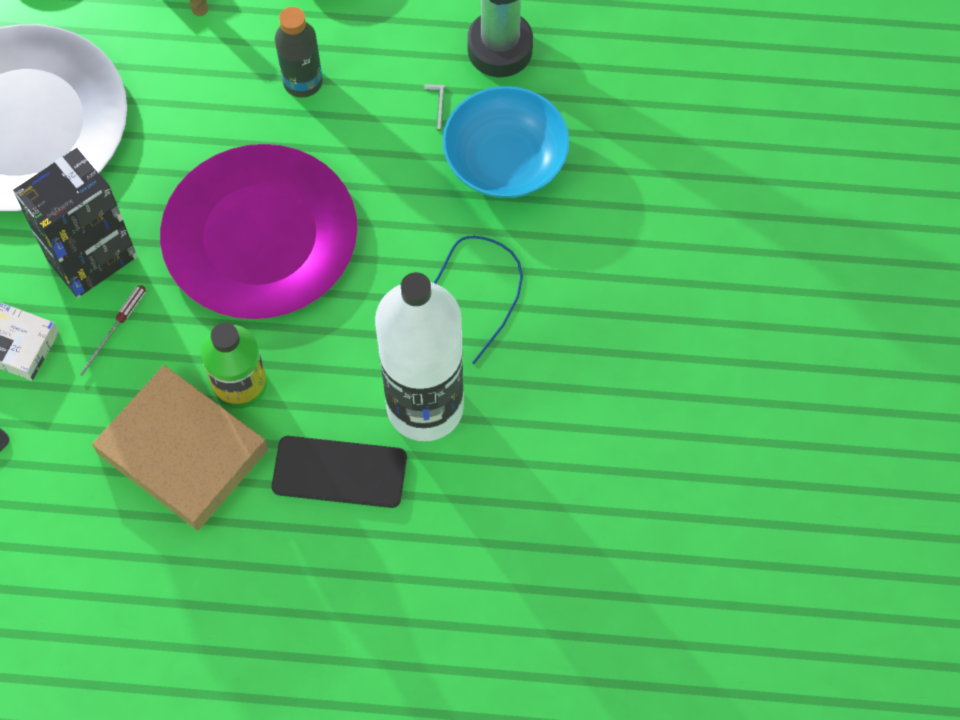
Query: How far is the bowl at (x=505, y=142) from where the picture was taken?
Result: 2.16 metres
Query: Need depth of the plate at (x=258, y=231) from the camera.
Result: 2.11 metres
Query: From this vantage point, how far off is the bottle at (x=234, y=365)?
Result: 1.93 metres
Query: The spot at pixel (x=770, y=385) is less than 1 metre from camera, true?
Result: no
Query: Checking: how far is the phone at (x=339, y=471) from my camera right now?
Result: 1.99 metres
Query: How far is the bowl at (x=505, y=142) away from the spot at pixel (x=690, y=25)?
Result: 0.29 metres
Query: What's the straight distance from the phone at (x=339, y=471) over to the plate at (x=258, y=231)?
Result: 0.32 metres
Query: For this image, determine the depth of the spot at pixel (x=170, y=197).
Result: 2.12 metres
